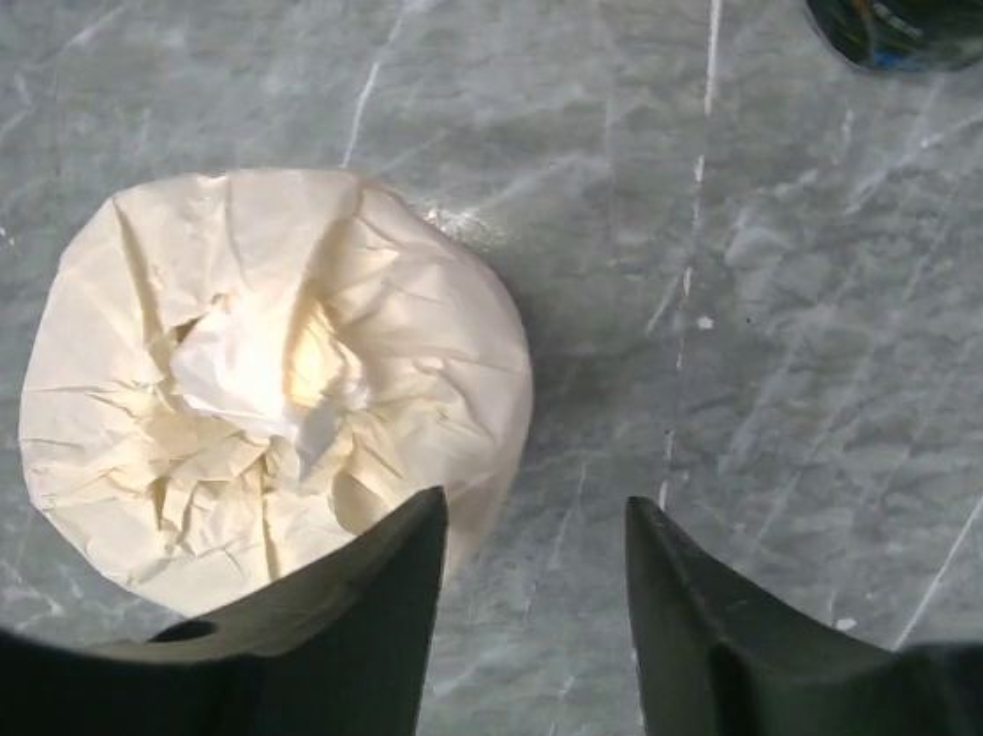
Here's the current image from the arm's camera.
Left or right of the claw is the green bottle?
right
how far is the cream-beige paper towel roll off the gripper centerline, left or right in inches?
left by 2.0 inches
How much does the wrist need to advance for the fingertips to be even with the cream-beige paper towel roll in inches?
0.6 inches
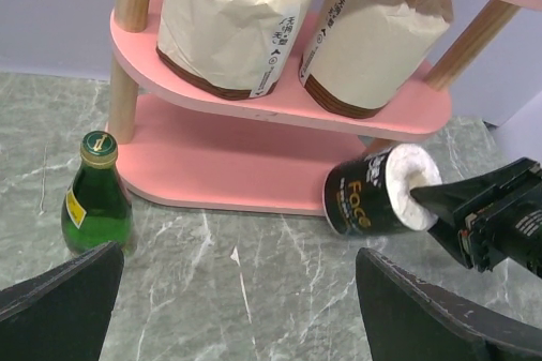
How much does the wrist need to advance for the fingertips to be even with the cream-beige paper towel roll @ <237, 0> in inches?
8.7 inches
